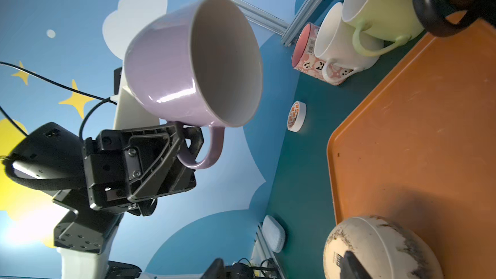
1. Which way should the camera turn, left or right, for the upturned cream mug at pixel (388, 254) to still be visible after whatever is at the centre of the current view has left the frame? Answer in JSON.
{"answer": "right"}
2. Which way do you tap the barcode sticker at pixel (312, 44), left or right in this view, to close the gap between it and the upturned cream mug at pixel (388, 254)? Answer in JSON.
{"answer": "right"}
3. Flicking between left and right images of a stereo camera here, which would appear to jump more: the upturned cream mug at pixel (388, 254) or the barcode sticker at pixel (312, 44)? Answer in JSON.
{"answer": "the upturned cream mug"}
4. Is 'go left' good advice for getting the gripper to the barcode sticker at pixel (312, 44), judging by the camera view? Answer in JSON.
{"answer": "no"}
